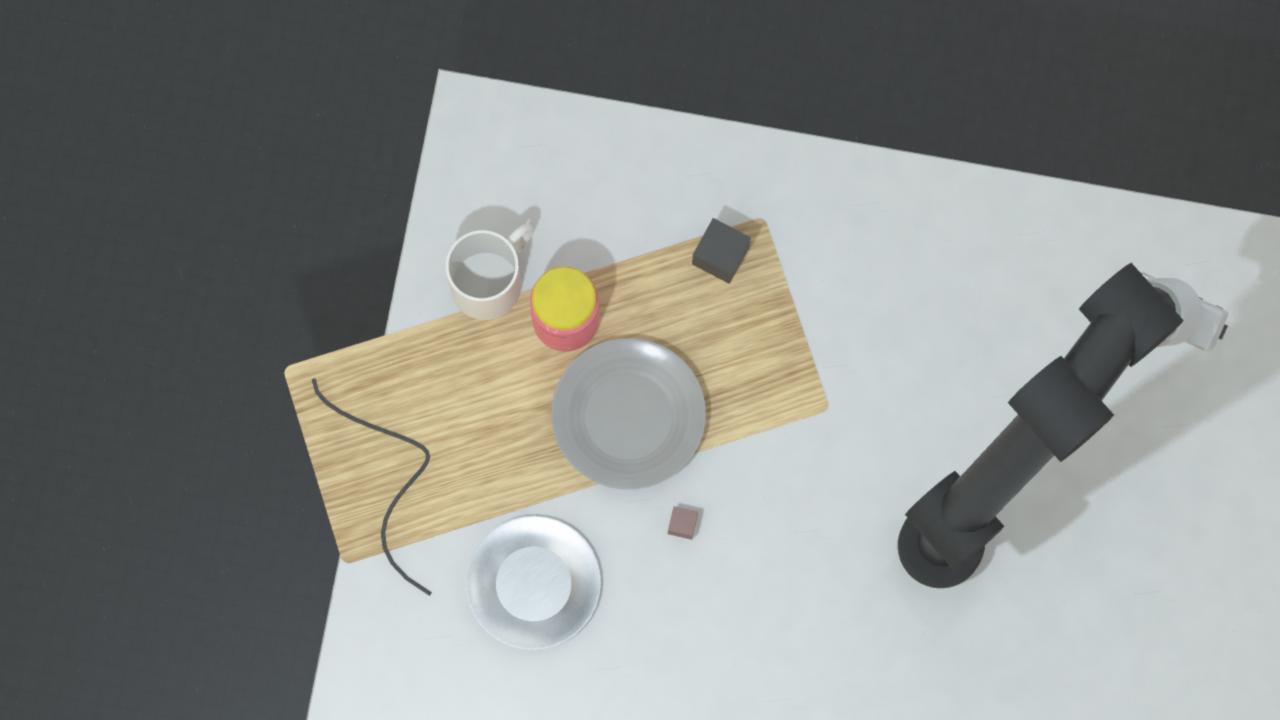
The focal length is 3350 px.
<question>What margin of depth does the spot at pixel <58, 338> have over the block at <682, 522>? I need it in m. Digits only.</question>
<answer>0.71</answer>
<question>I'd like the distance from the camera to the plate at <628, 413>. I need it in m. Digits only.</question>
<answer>3.77</answer>
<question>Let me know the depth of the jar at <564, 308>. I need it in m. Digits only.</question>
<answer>3.68</answer>
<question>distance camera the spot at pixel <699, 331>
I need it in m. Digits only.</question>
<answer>3.80</answer>
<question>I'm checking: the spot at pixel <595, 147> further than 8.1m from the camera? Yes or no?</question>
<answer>No.</answer>
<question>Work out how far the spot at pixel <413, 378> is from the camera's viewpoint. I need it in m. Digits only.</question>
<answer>3.79</answer>
